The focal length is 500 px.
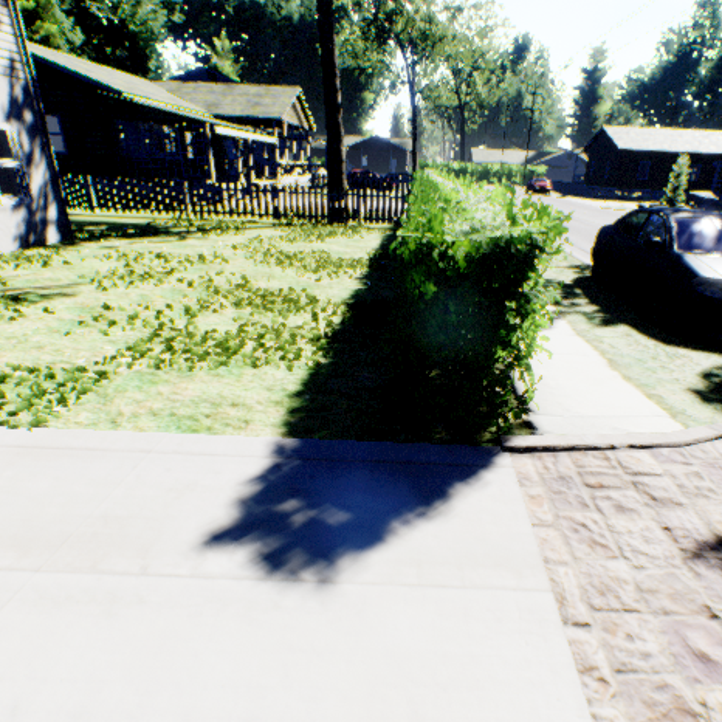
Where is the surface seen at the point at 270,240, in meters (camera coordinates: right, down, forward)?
(-2.48, -3.32, 14.86)

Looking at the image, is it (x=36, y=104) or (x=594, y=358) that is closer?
(x=594, y=358)

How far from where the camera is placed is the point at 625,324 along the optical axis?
712 centimetres

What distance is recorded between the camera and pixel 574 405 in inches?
179

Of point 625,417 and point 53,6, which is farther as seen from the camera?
point 53,6

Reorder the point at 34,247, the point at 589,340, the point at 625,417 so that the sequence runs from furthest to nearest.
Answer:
the point at 34,247
the point at 589,340
the point at 625,417

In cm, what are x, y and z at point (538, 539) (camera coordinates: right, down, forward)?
(112, 113, 293)

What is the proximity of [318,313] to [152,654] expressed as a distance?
19.0ft

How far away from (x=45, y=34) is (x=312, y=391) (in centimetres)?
5714

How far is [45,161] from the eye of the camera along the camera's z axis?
13547 mm

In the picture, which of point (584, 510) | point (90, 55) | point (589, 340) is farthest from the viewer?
point (90, 55)

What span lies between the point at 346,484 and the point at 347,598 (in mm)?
1058

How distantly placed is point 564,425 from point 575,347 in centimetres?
227

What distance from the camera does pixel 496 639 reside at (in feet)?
7.41

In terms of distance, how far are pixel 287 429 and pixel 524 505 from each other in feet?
6.92

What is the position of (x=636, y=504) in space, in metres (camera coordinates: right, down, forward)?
(1.92, 1.00, 3.19)

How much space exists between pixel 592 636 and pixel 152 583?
2320mm

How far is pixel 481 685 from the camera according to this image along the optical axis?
6.69 ft

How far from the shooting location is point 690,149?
4627 cm

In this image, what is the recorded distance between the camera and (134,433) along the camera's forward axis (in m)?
4.29

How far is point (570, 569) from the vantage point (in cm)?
268

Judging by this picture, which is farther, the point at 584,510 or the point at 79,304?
the point at 79,304

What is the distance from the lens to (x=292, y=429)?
4.35 meters
